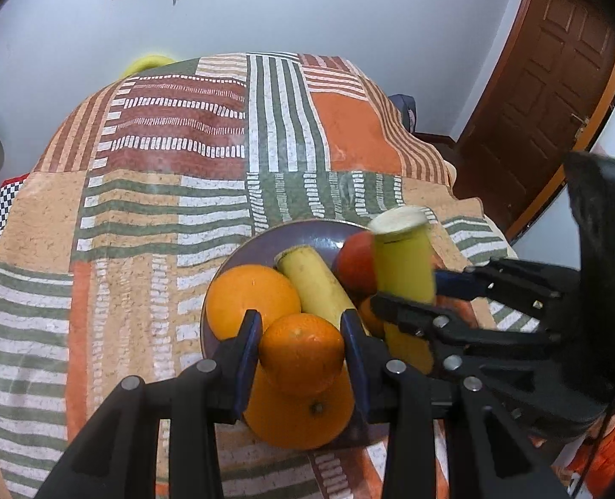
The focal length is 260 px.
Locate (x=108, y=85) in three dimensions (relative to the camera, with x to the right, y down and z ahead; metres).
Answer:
(-0.296, -0.246, 0.244)

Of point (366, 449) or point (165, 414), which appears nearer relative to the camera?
point (165, 414)

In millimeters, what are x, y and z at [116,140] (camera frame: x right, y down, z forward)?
(-218, -125, 221)

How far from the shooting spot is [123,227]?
203mm

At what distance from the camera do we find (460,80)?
1313 mm

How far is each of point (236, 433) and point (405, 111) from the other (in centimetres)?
140.8

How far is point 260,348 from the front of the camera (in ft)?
0.32

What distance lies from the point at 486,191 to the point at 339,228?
6.175ft

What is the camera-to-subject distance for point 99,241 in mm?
189

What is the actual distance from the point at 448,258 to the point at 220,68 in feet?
1.39

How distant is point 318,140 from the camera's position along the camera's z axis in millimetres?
320

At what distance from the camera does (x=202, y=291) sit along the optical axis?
198mm

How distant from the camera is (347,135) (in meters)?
0.34

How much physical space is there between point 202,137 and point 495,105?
2.01 metres

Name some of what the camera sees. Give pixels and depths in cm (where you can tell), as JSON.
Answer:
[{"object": "dark purple plate", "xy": [268, 240], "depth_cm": 22.1}, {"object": "striped patchwork cloth", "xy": [166, 155], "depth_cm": 24.5}, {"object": "brown door", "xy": [557, 83]}]

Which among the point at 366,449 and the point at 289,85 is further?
the point at 289,85

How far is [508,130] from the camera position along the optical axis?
1280 mm

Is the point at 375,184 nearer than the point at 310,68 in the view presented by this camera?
Yes
